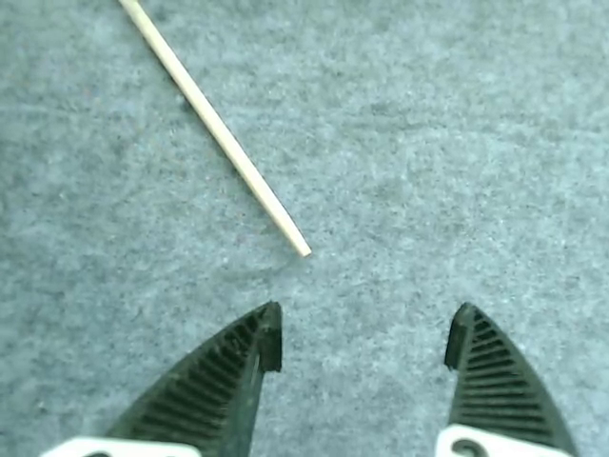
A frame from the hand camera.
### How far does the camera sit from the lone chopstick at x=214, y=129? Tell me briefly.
The camera sees the lone chopstick at x=214, y=129 at a depth of 0.157m.

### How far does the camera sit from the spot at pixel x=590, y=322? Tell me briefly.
The camera sees the spot at pixel x=590, y=322 at a depth of 0.160m.

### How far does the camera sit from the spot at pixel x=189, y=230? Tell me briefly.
The camera sees the spot at pixel x=189, y=230 at a depth of 0.149m.

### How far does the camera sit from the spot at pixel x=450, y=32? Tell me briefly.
The camera sees the spot at pixel x=450, y=32 at a depth of 0.182m.

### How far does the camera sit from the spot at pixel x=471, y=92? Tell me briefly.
The camera sees the spot at pixel x=471, y=92 at a depth of 0.176m.

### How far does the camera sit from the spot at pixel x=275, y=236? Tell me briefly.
The camera sees the spot at pixel x=275, y=236 at a depth of 0.152m.

